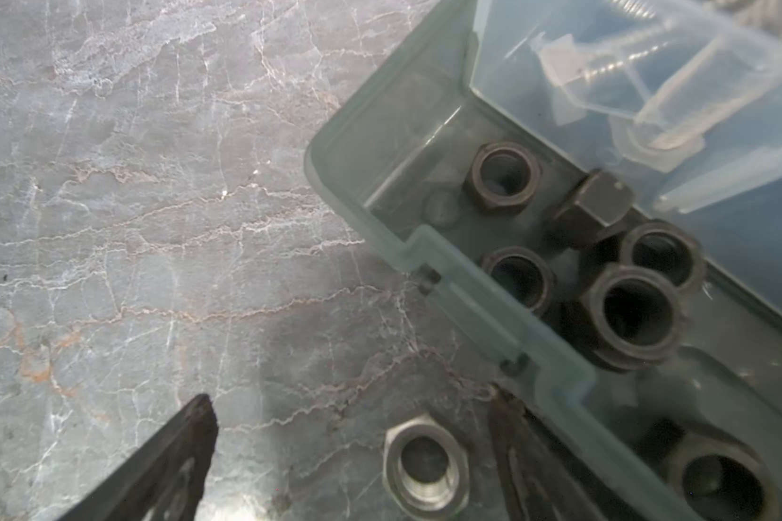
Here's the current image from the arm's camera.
Judging by the camera view, is the shiny silver hexagonal nut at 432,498 farther away than 2in from the gripper's fingertips, straight-line? Format: JSON
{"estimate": false}

Determine whether the gripper fingers lie to the left or right of the dark grey plastic organizer box at 382,173 in image coordinates. Format: JSON
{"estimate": "left"}

Relative to the photo, should the dark grey plastic organizer box at 382,173 be pushed down or up so it arrives at the shiny silver hexagonal nut? Format: JSON
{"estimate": "down"}

